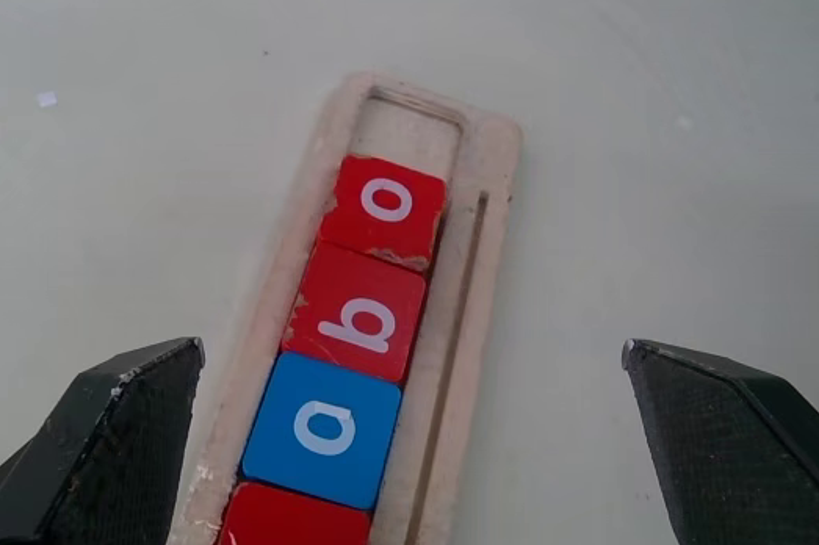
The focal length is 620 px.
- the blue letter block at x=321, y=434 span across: 3.1 centimeters
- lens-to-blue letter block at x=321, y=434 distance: 14.0 centimeters
